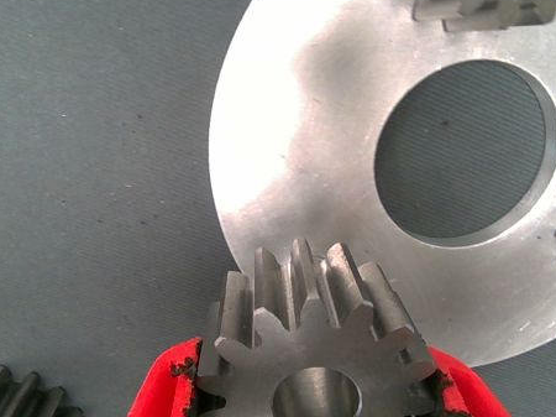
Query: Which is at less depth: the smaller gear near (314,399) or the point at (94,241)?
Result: smaller gear near (314,399)
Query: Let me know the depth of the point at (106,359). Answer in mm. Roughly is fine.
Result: 154
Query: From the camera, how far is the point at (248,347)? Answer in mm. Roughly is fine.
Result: 79
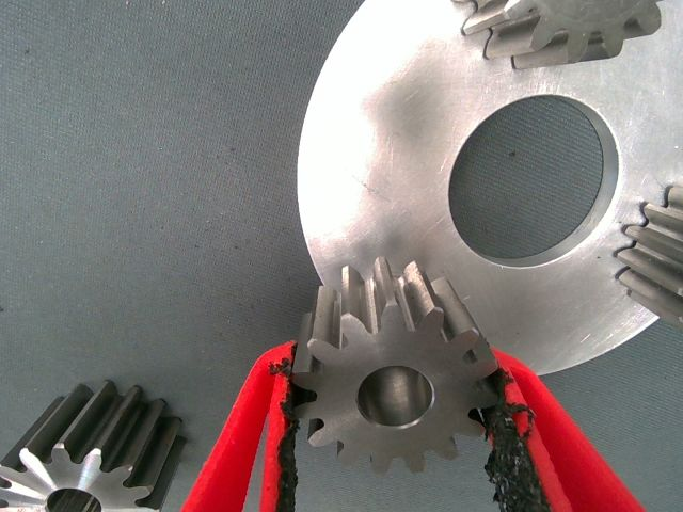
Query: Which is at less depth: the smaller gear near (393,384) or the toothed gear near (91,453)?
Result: smaller gear
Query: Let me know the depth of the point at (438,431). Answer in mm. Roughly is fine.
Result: 85
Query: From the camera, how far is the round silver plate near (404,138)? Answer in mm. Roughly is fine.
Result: 116
